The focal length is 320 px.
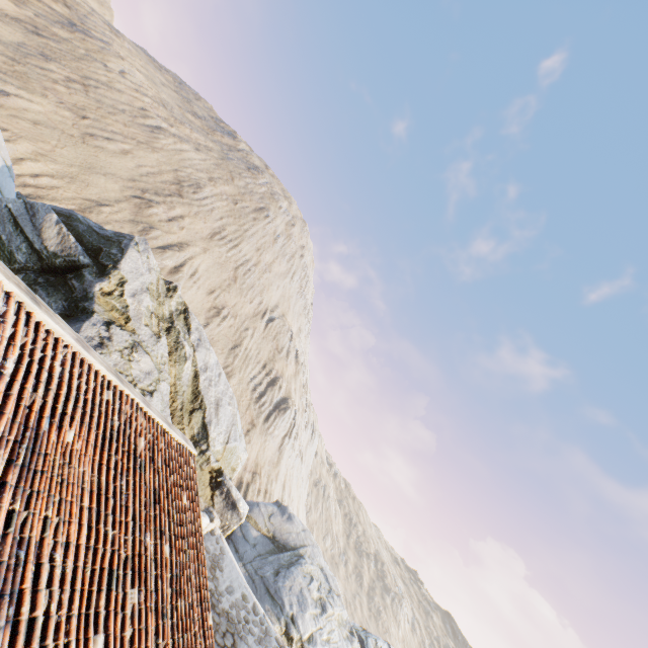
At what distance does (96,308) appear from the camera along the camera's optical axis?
12.0 m

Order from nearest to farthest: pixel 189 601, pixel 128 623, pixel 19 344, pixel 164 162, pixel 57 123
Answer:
pixel 19 344
pixel 128 623
pixel 189 601
pixel 57 123
pixel 164 162

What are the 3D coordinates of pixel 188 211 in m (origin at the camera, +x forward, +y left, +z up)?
(41.44, 17.29, 14.44)

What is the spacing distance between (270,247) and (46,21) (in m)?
37.7

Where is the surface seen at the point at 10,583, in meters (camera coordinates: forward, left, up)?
(2.95, 2.85, -2.36)

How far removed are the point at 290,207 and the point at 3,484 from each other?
81.7m

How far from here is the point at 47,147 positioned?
2669cm

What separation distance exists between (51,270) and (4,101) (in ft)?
77.4

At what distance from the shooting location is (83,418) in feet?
15.4

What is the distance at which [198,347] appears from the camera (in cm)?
1677

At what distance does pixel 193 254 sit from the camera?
39.1m

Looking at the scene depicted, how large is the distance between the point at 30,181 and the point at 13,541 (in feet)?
101

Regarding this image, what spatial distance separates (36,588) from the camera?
318 cm

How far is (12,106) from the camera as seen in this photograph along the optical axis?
1008 inches

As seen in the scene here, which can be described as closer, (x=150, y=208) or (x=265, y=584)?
(x=265, y=584)

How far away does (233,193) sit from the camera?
179ft

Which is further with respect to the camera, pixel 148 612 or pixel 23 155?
pixel 23 155

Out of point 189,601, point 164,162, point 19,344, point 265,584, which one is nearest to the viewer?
point 19,344

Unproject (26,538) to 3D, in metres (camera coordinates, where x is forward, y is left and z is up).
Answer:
(3.23, 2.96, -2.14)

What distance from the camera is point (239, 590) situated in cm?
1239

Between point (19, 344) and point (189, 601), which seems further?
point (189, 601)

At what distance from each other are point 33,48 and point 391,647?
58.5 meters

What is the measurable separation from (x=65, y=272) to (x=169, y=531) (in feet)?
40.4
